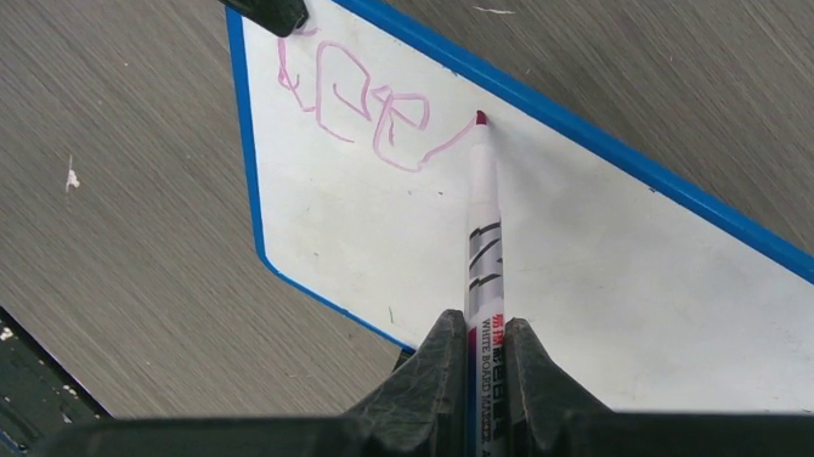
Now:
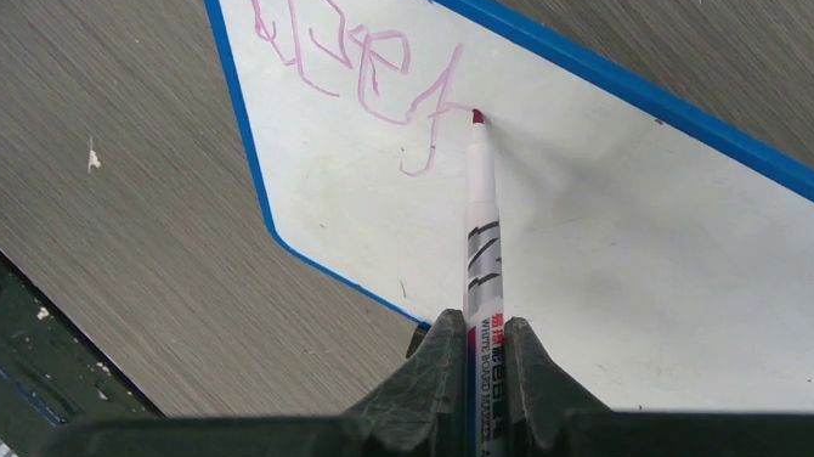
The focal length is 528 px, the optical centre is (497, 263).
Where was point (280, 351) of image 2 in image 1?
[260, 375]
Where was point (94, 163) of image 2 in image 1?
[72, 182]
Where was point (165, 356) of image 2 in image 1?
[139, 379]
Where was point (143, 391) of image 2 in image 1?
[113, 414]
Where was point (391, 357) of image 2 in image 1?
[372, 381]
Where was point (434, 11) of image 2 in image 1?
[458, 82]
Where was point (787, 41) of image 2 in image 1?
[747, 99]
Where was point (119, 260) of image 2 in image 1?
[94, 281]
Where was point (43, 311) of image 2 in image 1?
[6, 332]
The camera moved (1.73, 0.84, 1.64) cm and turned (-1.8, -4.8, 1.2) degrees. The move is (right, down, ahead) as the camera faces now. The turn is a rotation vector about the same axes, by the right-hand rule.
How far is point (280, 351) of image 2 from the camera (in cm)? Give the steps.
In image 1: (260, 375)
Lens distortion: small
Without the rotation = (260, 375) rotated by (1.8, 4.8, -1.2) degrees = (315, 359)
Shift in x = 315 - 280 = 35 px
Pixels from centre = 315 - 497 = -182 px
Depth = (focal length * move right - pixels from centre * move ahead) / shift = (528 * 1.73 - (-182) * 1.64) / 35 = (913.44 - (-298.48)) / 35 = 1211.92 / 35 = 34.6 cm
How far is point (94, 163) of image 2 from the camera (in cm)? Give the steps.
In image 1: (72, 182)
Lens distortion: small
Without the rotation = (72, 182) rotated by (1.8, 4.8, -1.2) degrees = (137, 178)
Shift in x = 137 - 94 = 43 px
Pixels from centre = 137 - 497 = -360 px
Depth = (focal length * move right - pixels from centre * move ahead) / shift = (528 * 1.73 - (-360) * 1.64) / 43 = (913.44 - (-590.4)) / 43 = 1503.84 / 43 = 35.0 cm
